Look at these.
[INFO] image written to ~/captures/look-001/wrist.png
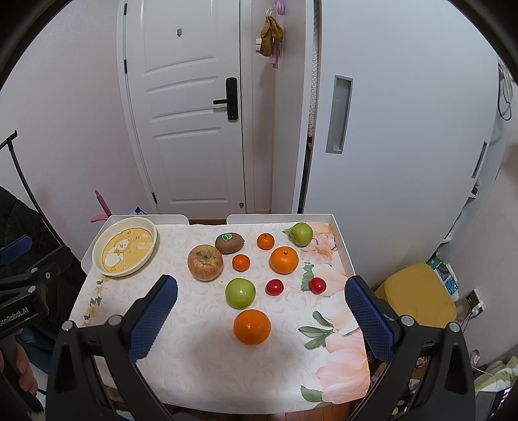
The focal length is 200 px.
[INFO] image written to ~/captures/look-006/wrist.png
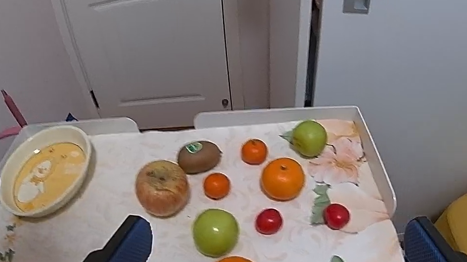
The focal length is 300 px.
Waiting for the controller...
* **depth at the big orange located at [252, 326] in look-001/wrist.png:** 10.6 inches
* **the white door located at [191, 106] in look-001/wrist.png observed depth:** 40.4 inches
